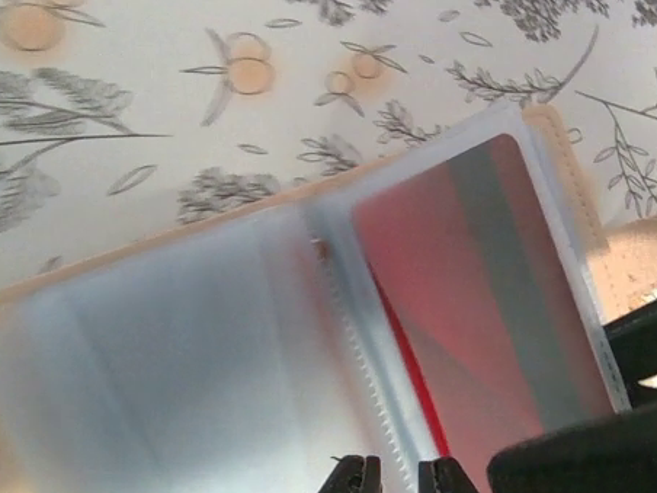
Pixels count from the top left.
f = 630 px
Please identify which of the surface at (547,293) and the surface at (16,274) is nearest the camera. The surface at (547,293)
What depth would a depth sensor at the camera report for the surface at (115,258) (mm)? About 144 millimetres
How far back from the lens is the surface at (127,342) (mm)? About 137 millimetres
the depth at the surface at (356,444) (mm)? About 151 millimetres
Depth reading at the surface at (132,397) (mm)? About 137 millimetres
How far is the surface at (45,474) from me, looking through this camera (mm)? About 136 millimetres
